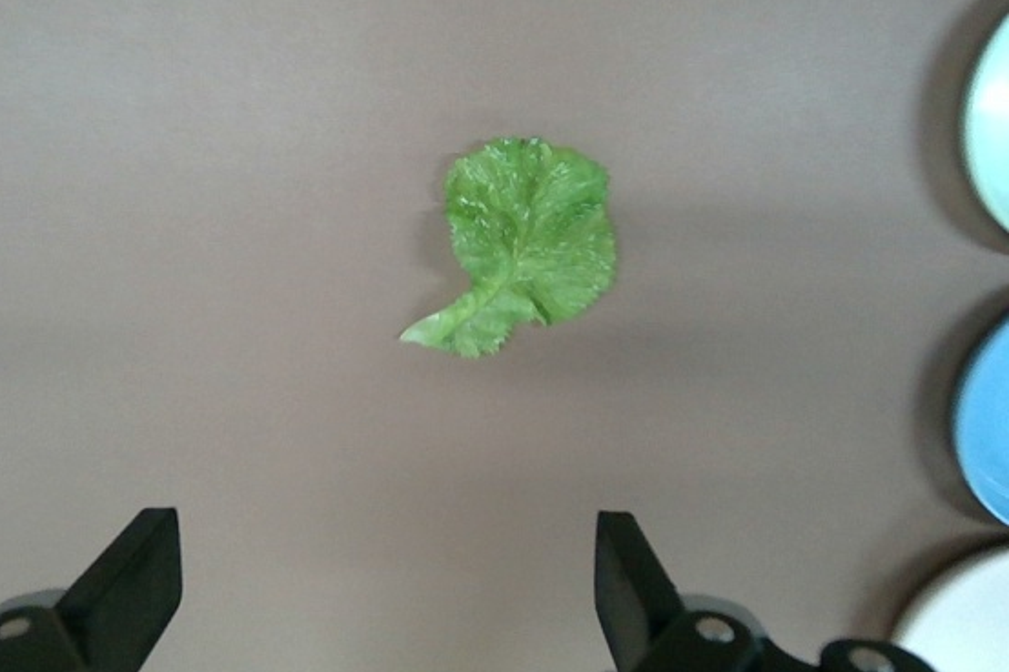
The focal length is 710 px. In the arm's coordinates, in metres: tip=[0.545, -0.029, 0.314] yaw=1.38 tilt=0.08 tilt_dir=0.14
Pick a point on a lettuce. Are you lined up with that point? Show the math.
Lettuce: pixel (532, 237)
Where the gripper would land: (405, 299)
Gap right in the image ~ 0.086 m
Gap up in the image ~ 0.042 m
Image right, in the arm's axes = (cos(yaw), sin(yaw)) = (cos(1.38), sin(1.38)) = (0.190, 0.982)
Image up, in the arm's axes = (-sin(yaw), cos(yaw)) = (-0.982, 0.190)
Move = gap right * image right + gap up * image up = 0.086 * (0.190, 0.982) + 0.042 * (-0.982, 0.190) = (-0.025, 0.092) m
Goal = tip + move = (0.545, -0.029) + (-0.025, 0.092) = (0.520, 0.063) m
Length of the move = sqrt((-0.025)**2 + 0.092**2) = 0.095 m
Lined up (within 0.02 m)? 0.095 >= 0.02, so no
